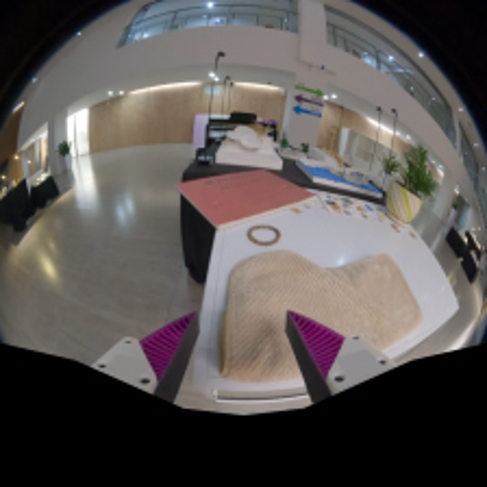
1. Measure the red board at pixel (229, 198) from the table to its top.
Approx. 1.5 centimeters.
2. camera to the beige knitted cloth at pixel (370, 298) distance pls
Approx. 26.6 centimeters.
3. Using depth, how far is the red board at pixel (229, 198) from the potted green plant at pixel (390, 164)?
Approx. 536.3 centimeters.
